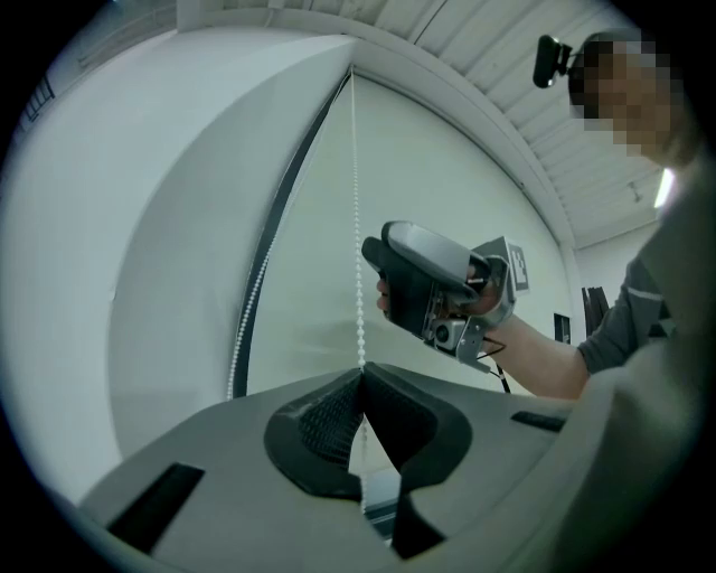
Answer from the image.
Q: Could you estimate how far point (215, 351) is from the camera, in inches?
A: Around 8.0 inches.
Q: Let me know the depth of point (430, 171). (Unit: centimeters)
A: Around 47.2 centimeters.
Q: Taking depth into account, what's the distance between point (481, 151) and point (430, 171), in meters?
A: Around 0.846 meters.
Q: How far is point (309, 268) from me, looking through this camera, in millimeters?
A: Around 286 millimeters.
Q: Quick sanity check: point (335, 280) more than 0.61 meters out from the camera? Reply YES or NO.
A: NO.
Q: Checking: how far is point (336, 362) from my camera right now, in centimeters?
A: Around 26.7 centimeters.
